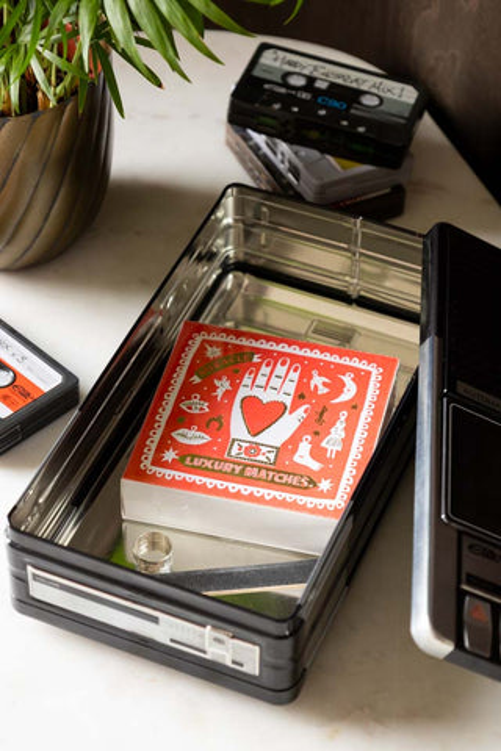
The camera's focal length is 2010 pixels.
Okay, and how long is the cassette tape near [327, 105]? 9.7 centimeters.
Can the hand, opened 30 centimeters, get around the black cassette storage tin near [93, 452]? Yep.
What's the biggest dimension of the black cassette storage tin near [93, 452]? 21.7 centimeters.
Which is closer: the black cassette storage tin near [93, 452], the cassette tape near [327, 105]? The black cassette storage tin.
